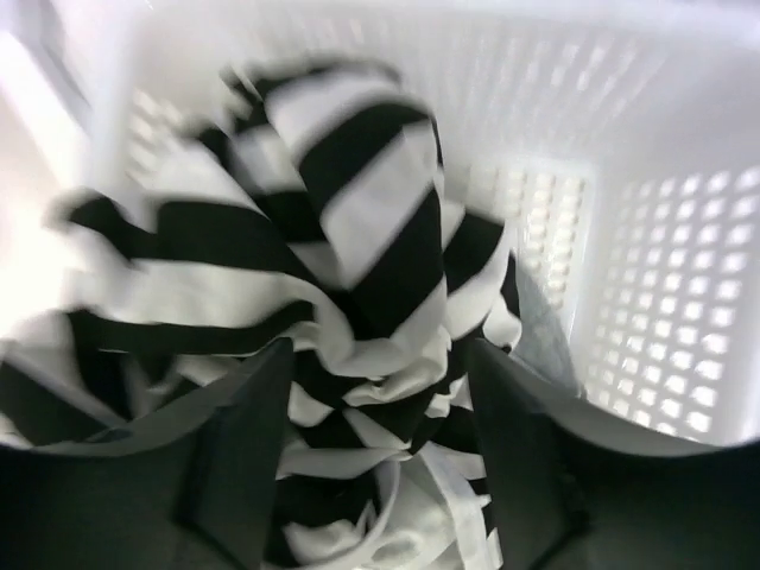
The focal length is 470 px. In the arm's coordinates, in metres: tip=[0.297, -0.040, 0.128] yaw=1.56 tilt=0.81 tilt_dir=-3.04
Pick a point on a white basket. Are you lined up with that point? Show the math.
White basket: at (600, 121)
Going straight down, the gripper lands at: (379, 349)
Offset right in the image ≈ 0.095 m
Offset up in the image ≈ 0.094 m
Image right, in the arm's axes = (cos(yaw), sin(yaw)) = (cos(1.56), sin(1.56)) = (0.011, 1.000)
Image up, in the arm's axes = (-sin(yaw), cos(yaw)) = (-1.000, 0.011)
Move = offset right × image right + offset up × image up = 0.095 × (0.011, 1.000) + 0.094 × (-1.000, 0.011) = (-0.093, 0.096) m
New position = tip + move = (0.297, -0.040) + (-0.093, 0.096) = (0.204, 0.056) m
Distance to move = √((-0.093)² + 0.096²) = 0.134 m
Lined up (within 0.02 m)? 0.134 ≥ 0.02, so no
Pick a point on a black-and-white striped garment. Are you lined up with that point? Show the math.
Black-and-white striped garment: at (297, 220)
Going straight down, the gripper lands at: (379, 349)
Offset right in the image ≈ -0.024 m
Offset up in the image ≈ 0.042 m
Image right, in the arm's axes = (cos(yaw), sin(yaw)) = (cos(1.56), sin(1.56)) = (0.011, 1.000)
Image up, in the arm's axes = (-sin(yaw), cos(yaw)) = (-1.000, 0.011)
Move = offset right × image right + offset up × image up = -0.024 × (0.011, 1.000) + 0.042 × (-1.000, 0.011) = (-0.042, -0.024) m
New position = tip + move = (0.297, -0.040) + (-0.042, -0.024) = (0.255, -0.064) m
Distance to move = √((-0.042)² + (-0.024)²) = 0.048 m
Lined up (within 0.02 m)? 0.048 ≥ 0.02, so no
